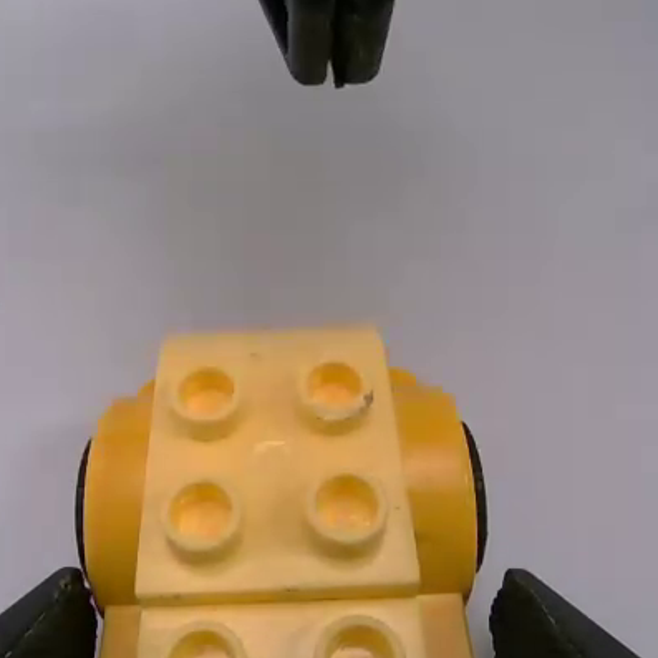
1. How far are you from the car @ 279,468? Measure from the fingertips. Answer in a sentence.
The car @ 279,468 lies roughly 2.5 cm from the fingertips.
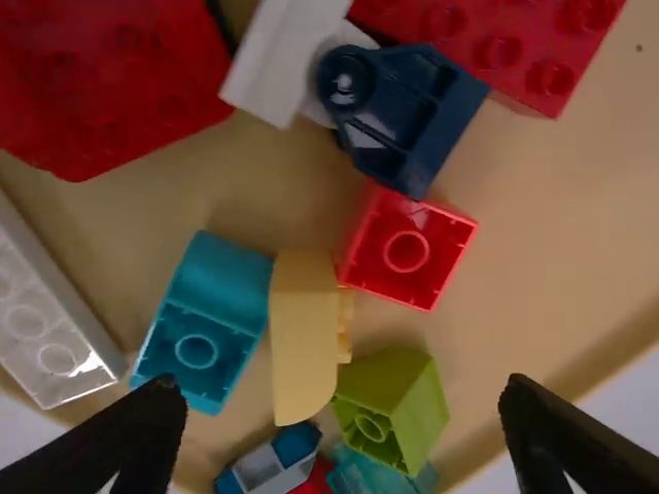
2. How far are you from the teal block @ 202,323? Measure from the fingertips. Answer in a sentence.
The teal block @ 202,323 lies roughly 5.8 cm from the fingertips.
